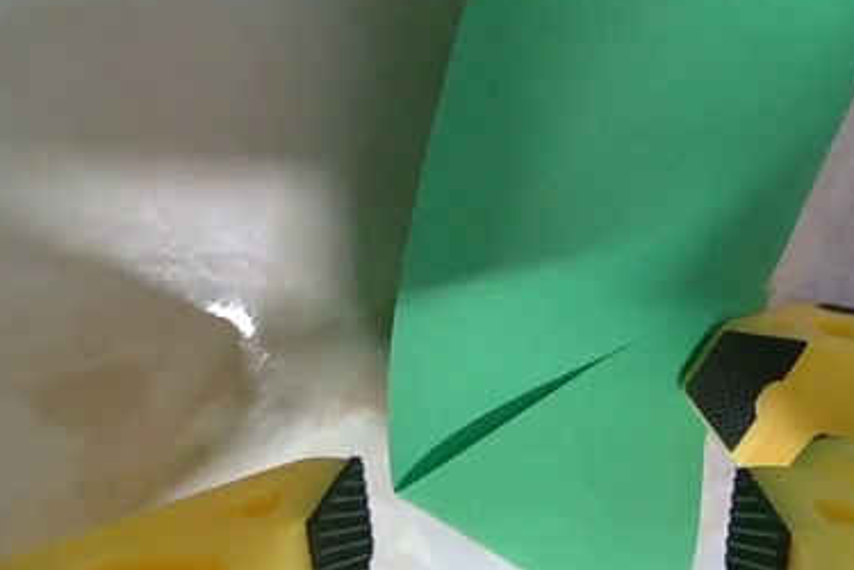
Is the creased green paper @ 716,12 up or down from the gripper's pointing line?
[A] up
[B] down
A
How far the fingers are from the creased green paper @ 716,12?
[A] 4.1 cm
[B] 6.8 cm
B
